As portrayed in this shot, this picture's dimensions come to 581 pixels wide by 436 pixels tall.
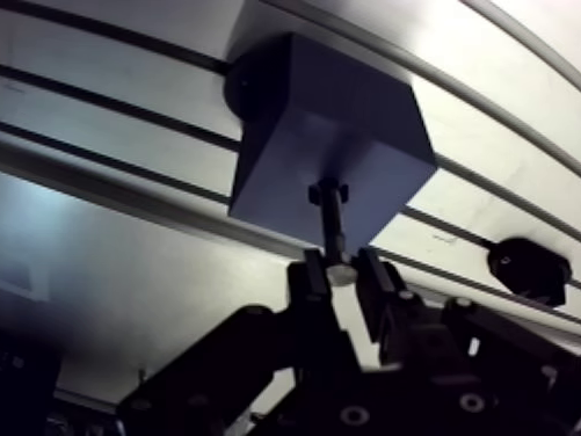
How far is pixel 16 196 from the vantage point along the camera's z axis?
0.30 m

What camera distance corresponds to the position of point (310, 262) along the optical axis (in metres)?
0.16

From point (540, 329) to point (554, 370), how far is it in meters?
0.42

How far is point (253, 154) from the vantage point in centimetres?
20.1

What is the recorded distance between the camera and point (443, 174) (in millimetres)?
286

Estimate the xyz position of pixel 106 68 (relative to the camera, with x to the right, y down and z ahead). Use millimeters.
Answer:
(-106, -87, 233)

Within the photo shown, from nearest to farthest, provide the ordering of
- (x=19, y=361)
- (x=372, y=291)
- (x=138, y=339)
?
(x=372, y=291) < (x=138, y=339) < (x=19, y=361)

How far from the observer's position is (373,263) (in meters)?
0.16

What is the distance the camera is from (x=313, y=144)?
18.5 cm

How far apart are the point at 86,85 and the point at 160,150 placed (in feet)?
0.21

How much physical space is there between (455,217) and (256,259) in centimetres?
15.5

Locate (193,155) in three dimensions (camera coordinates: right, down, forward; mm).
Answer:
(-63, -40, 283)

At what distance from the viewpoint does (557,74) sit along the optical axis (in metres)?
0.22

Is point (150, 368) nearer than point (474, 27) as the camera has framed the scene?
No

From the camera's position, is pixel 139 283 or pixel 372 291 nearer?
pixel 372 291

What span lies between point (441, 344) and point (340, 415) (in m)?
0.04

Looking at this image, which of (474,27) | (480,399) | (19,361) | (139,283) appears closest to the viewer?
(480,399)

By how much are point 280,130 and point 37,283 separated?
34.2cm

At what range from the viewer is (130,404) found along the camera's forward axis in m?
0.09

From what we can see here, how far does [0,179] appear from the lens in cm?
28.2

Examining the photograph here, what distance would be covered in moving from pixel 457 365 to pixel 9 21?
0.899 ft

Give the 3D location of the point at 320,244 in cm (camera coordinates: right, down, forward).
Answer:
(1.6, 1.4, 23.4)
